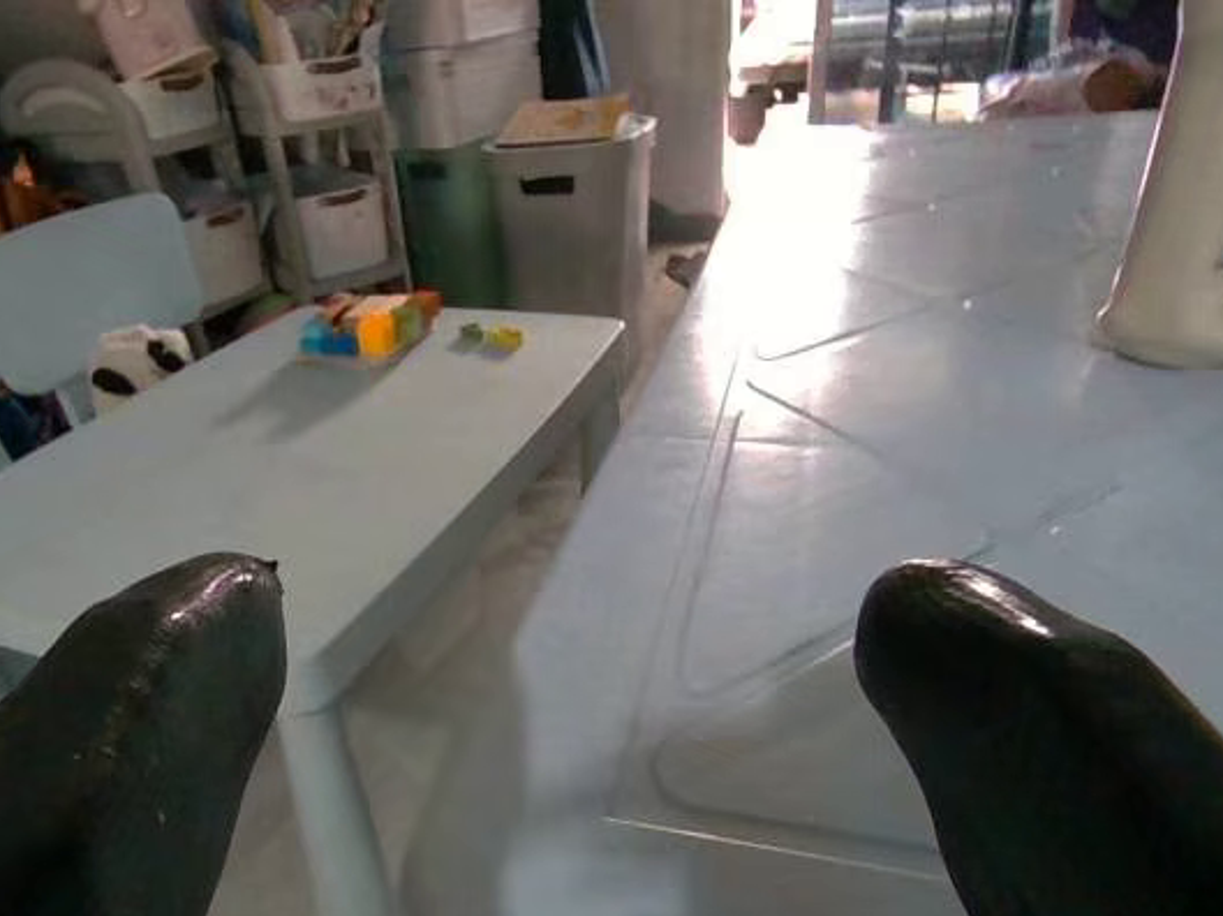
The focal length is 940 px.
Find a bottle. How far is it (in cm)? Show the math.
Pixel: (1182, 301)
Endpoints: (1175, 54), (1175, 366)
Size in the image = 366 - 54 = 312 px
True size ~ 8.3 cm
Depth = focal length * true size / size in the image = 940 * 8.3 / 312 = 25.0 cm
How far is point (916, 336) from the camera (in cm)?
32.3
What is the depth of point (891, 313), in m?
0.350
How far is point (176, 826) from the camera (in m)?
0.073
